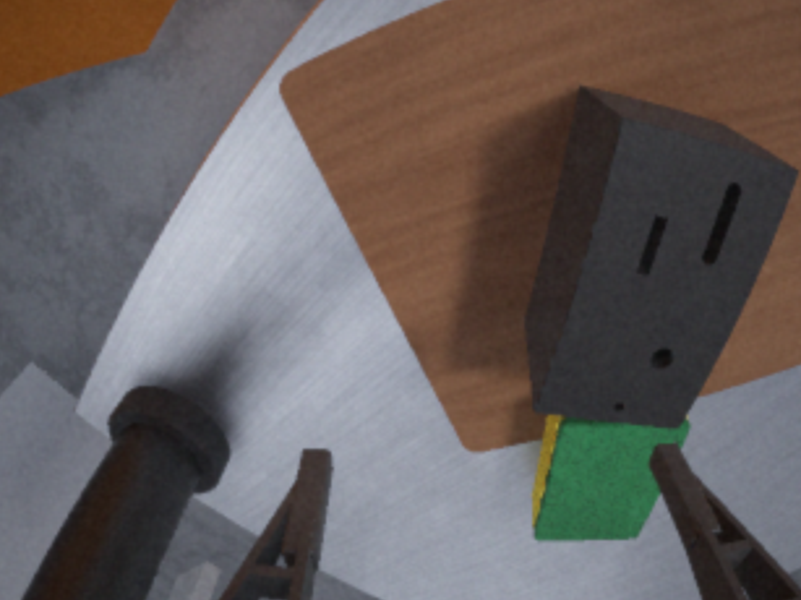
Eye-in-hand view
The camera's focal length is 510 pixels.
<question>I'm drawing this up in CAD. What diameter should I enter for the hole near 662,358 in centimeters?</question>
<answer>0.9</answer>
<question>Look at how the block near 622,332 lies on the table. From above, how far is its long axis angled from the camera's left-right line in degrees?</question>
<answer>85</answer>
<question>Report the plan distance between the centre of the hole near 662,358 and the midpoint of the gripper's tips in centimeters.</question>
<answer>6.2</answer>
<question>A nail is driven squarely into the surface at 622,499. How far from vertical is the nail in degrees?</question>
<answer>0</answer>
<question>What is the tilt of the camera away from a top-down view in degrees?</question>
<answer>33</answer>
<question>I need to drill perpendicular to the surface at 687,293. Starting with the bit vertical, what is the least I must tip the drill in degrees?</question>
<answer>0</answer>
